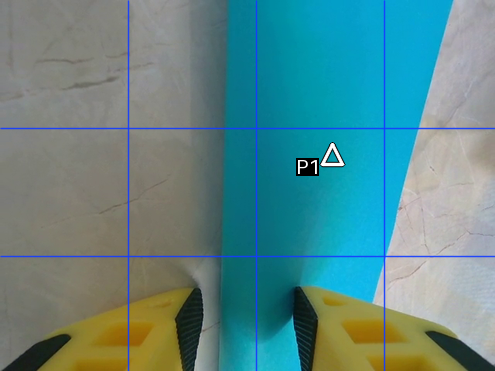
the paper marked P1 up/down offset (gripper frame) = Up 4.0 cm.
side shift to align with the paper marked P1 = Right 2.7 cm.
